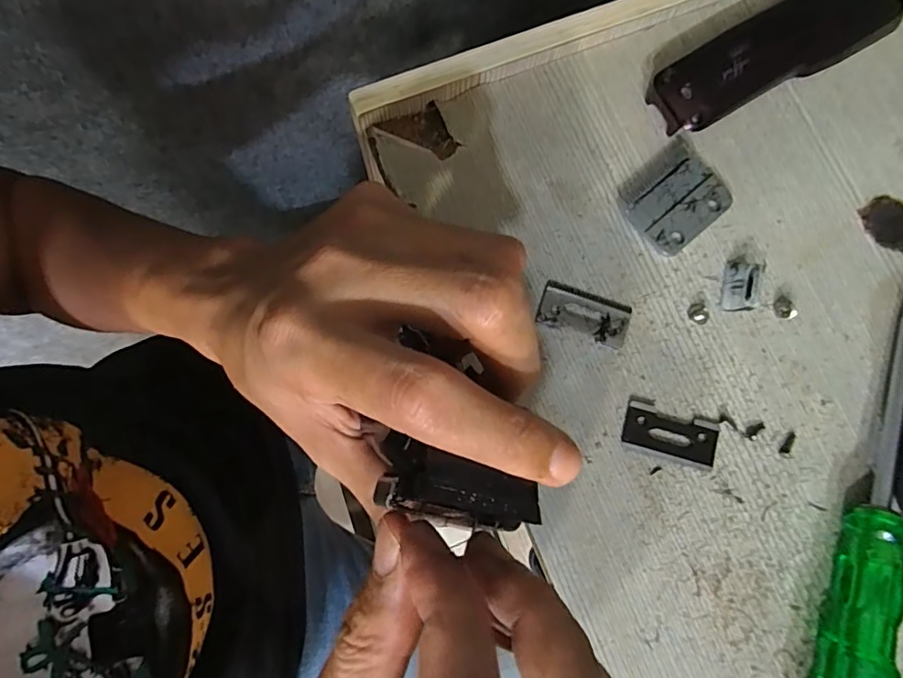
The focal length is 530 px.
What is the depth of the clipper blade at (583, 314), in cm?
23.8
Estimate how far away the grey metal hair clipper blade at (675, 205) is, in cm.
24.8
